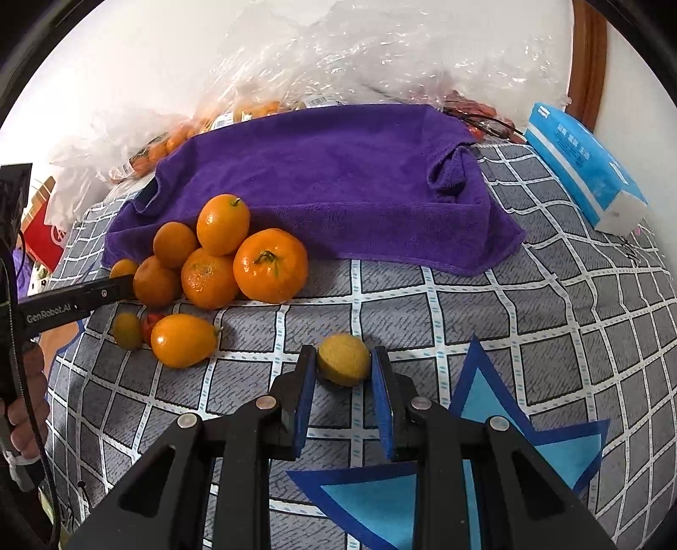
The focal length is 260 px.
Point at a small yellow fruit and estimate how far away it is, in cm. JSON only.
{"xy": [344, 358], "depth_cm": 10.8}
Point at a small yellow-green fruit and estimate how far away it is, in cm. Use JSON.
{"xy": [126, 330], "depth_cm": 13.5}
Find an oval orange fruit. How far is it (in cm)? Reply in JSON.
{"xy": [183, 339], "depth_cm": 12.1}
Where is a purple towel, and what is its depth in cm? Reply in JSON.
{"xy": [330, 178], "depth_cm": 21.6}
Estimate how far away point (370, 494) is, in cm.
8.5
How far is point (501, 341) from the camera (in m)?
0.12
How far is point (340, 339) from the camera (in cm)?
11.3
